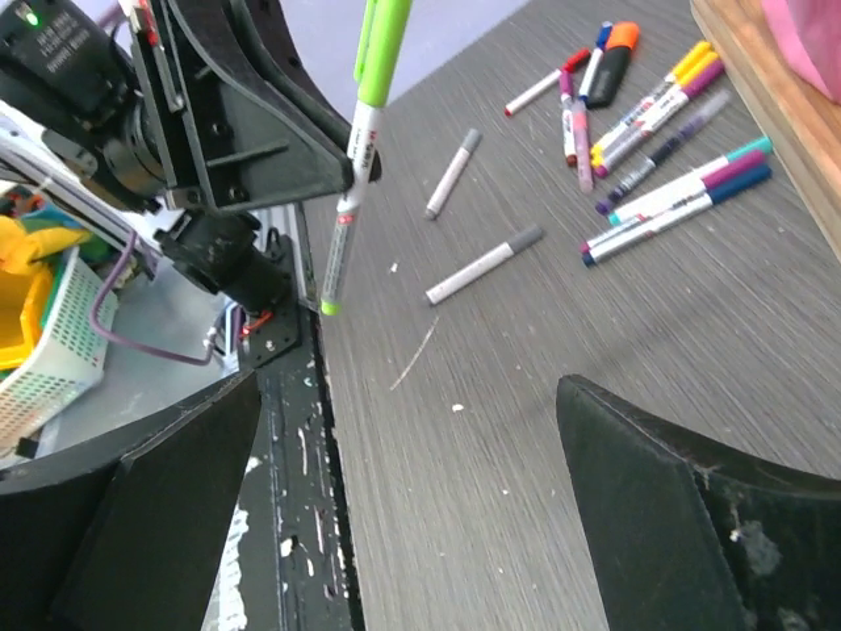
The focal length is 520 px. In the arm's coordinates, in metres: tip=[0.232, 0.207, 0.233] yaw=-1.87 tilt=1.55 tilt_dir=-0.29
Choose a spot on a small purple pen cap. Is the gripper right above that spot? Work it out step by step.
Small purple pen cap: at (752, 158)
Going straight down, the gripper lands at: (592, 556)
Gap right in the image ≈ 0.175 m
Gap up in the image ≈ 0.244 m
Image right, in the arm's axes = (cos(yaw), sin(yaw)) = (cos(-1.87), sin(-1.87)) = (-0.295, -0.956)
Image up, in the arm's axes = (-sin(yaw), cos(yaw)) = (0.956, -0.295)
Move = gap right · image right + gap up · image up = 0.175 · (-0.295, -0.956) + 0.244 · (0.956, -0.295) = (0.182, -0.239) m
Target = tip + move = (0.232, 0.207) + (0.182, -0.239) = (0.414, -0.032) m
Distance to move = √(0.182² + (-0.239)²) = 0.300 m
Lined up (within 0.02 m)? 0.300 ≥ 0.02, so no
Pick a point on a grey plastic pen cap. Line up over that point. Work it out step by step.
Grey plastic pen cap: at (532, 233)
Going straight down, the gripper lands at: (592, 556)
Gap right in the image ≈ 0.007 m (measured in the arm's xy plane; from this camera angle, the point appears left of the landing spot)
Gap up in the image ≈ 0.266 m
Image right, in the arm's axes = (cos(yaw), sin(yaw)) = (cos(-1.87), sin(-1.87)) = (-0.295, -0.956)
Image up, in the arm's axes = (-sin(yaw), cos(yaw)) = (0.956, -0.295)
Move = gap right · image right + gap up · image up = 0.007 · (-0.295, -0.956) + 0.266 · (0.956, -0.295) = (0.252, -0.085) m
Target = tip + move = (0.232, 0.207) + (0.252, -0.085) = (0.484, 0.122) m
Distance to move = √(0.252² + (-0.085)²) = 0.266 m
Lined up before moving (within 0.02 m)? 0.266 ≥ 0.02, so no
